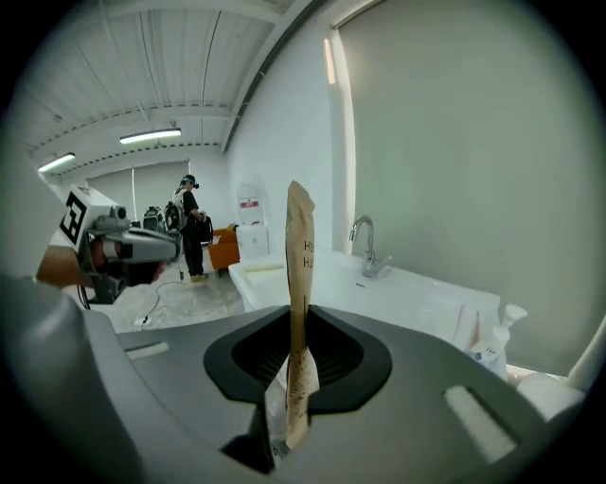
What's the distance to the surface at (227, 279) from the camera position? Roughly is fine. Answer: 2.0 m
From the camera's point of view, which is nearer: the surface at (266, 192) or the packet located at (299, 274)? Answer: the packet located at (299, 274)
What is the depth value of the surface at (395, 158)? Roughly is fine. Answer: 0.6 m
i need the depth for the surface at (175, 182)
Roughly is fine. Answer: 2.9 m
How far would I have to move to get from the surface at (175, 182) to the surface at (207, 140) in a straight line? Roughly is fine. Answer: 1.4 m
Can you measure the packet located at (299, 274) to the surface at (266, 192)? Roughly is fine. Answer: 1.4 m
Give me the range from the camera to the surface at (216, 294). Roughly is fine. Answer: 1.6 m
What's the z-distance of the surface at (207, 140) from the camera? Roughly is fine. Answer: 2.9 m
